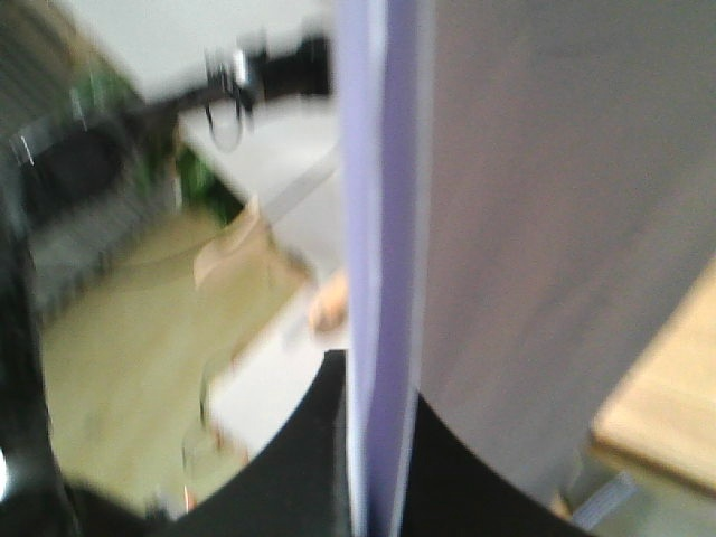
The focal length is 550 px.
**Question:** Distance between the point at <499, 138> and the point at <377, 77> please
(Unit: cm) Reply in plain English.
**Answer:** In the real scene, the point at <499, 138> and the point at <377, 77> are separated by 8.4 cm, point to point.

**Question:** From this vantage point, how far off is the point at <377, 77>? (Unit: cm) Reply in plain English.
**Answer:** The z-distance from the camera to the point at <377, 77> is 8.4 cm.

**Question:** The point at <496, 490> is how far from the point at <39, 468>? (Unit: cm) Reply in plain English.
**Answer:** Going straight from the point at <39, 468> to the point at <496, 490> covers 47.6 cm.

